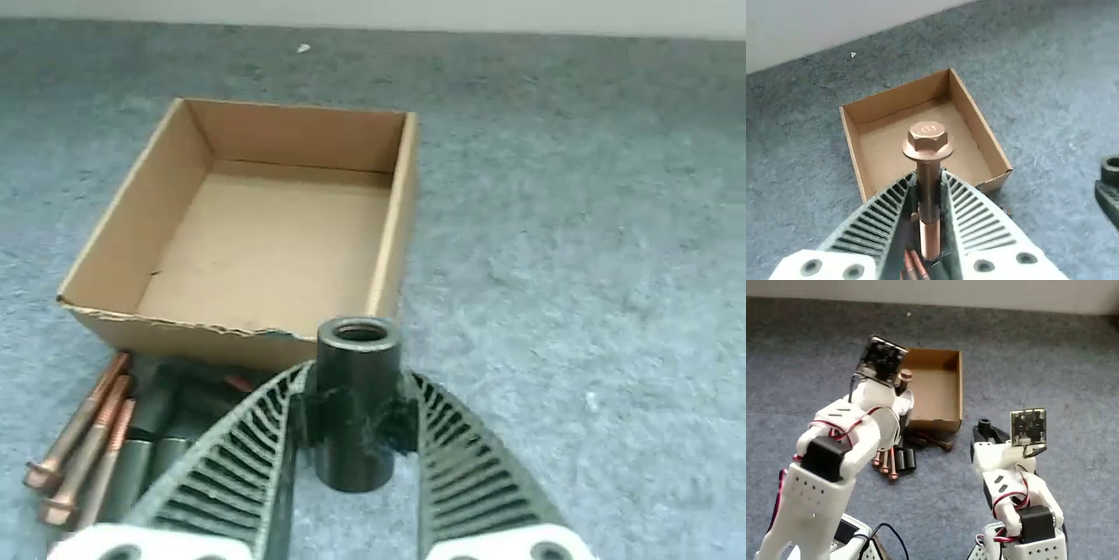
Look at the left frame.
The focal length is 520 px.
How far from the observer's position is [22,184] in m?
0.375

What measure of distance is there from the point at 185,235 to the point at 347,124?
0.123 m

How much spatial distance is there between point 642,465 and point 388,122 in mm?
225

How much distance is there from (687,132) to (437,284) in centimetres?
20.2

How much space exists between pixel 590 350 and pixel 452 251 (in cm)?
9.3

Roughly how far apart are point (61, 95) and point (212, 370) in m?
0.306

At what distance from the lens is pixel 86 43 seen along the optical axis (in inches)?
18.55

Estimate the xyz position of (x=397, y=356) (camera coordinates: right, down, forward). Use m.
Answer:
(0.002, 0.016, 0.111)

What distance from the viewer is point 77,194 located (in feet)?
1.192

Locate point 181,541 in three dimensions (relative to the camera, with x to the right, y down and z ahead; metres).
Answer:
(-0.028, 0.036, 0.072)

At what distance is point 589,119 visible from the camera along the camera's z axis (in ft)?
1.188

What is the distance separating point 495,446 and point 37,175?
1.328 feet

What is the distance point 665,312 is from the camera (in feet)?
0.908

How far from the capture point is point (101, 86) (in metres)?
0.432

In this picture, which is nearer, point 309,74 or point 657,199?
point 657,199

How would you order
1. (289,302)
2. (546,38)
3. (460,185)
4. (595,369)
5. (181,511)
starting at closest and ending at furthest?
(181,511), (595,369), (289,302), (460,185), (546,38)

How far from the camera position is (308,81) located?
0.411m

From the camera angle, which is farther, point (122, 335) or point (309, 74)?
point (309, 74)

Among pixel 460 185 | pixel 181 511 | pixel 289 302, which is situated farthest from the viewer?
pixel 460 185

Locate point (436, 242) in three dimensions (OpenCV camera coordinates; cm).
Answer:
(3.0, -2.2, 31.4)

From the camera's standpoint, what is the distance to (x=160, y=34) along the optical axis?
0.468m

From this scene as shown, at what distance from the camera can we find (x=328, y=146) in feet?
1.111

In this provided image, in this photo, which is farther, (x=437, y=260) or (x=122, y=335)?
(x=437, y=260)
